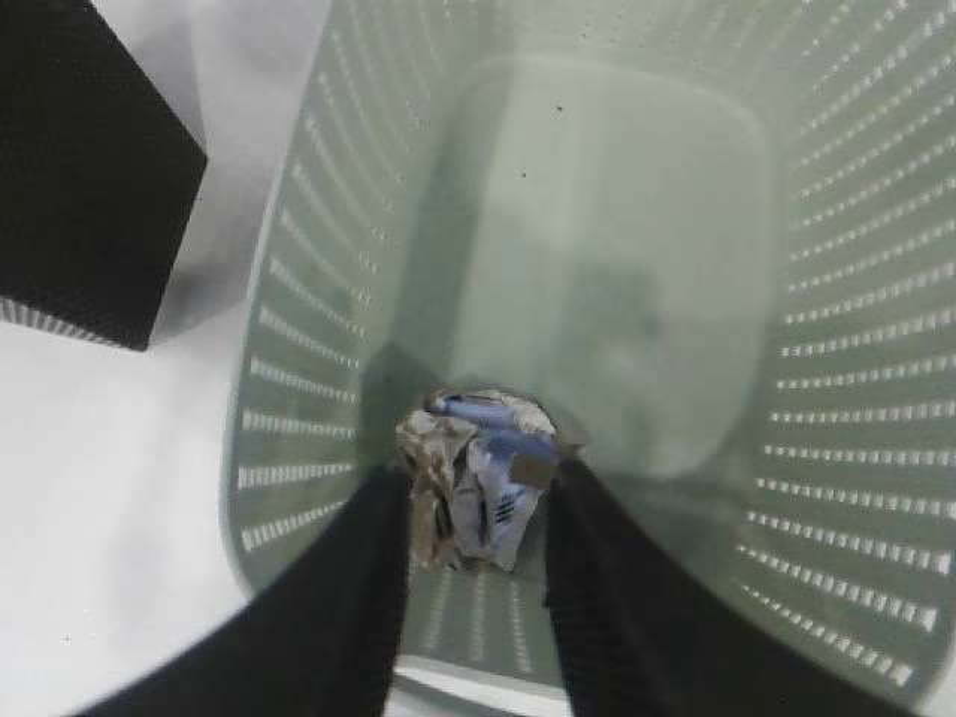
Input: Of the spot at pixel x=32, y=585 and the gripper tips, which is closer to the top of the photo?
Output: the gripper tips
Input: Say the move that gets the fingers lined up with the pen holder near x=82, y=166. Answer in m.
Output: left: 0.093 meters and up: 0.035 meters
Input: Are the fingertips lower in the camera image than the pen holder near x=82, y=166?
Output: yes
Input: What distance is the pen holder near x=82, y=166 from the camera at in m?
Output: 0.180 meters
